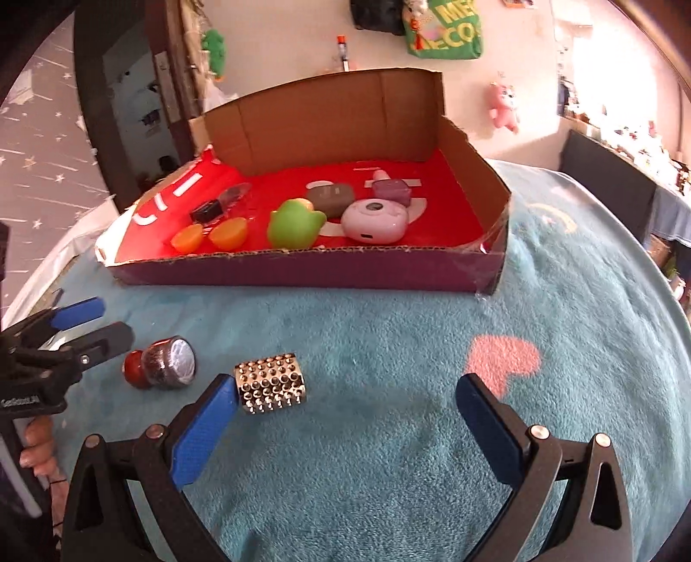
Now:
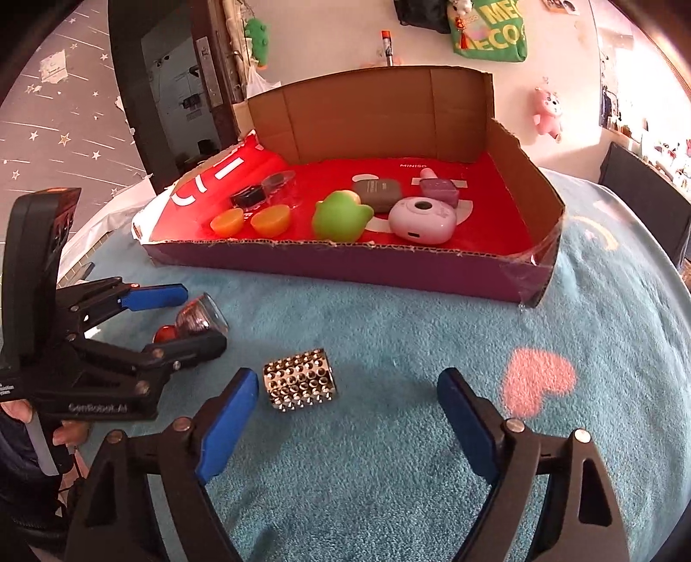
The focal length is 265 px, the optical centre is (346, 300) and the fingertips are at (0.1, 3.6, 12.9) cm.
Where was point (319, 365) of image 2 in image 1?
[291, 370]
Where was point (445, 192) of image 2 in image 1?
[397, 191]
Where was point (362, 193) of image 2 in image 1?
[315, 200]
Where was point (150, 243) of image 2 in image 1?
[115, 264]
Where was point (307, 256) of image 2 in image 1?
[262, 265]
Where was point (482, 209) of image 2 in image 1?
[435, 205]
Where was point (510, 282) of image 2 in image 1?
[463, 273]
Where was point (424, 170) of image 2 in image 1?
[377, 172]
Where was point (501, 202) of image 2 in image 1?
[453, 196]
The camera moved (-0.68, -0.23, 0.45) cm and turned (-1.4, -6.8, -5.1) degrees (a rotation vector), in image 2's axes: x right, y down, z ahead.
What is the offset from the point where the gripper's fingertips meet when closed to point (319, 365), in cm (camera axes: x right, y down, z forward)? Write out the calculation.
Match in image 1: (291, 370)
Lens distortion: too large to triangulate
Depth ≈ 11.5 cm
Right of the camera = (x - centre x) · depth / focal length = (319 - 346) · 11.5 / 265 = -1.2 cm
Down from the camera = (y - centre y) · depth / focal length = (365 - 300) · 11.5 / 265 = 2.8 cm
From the fingertips = (right, down, depth) - fingertips = (-1.2, 2.8, 11.5) - (0.1, 3.6, 12.9) = (-1.3, -0.8, -1.4) cm
Would the fingertips close on that exact spot? maybe
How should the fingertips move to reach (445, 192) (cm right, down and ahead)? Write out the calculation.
Match in image 1: (397, 191)
Lens distortion: too large to triangulate
Depth ≈ 21.0 cm
Right of the camera ≈ 8.8 cm
Down from the camera ≈ -9.6 cm
From the fingertips = (right, down, depth) - fingertips = (8.8, -9.6, 21.0) - (0.1, 3.6, 12.9) = (8.7, -13.2, 8.1) cm
Would the fingertips close on that exact spot? no
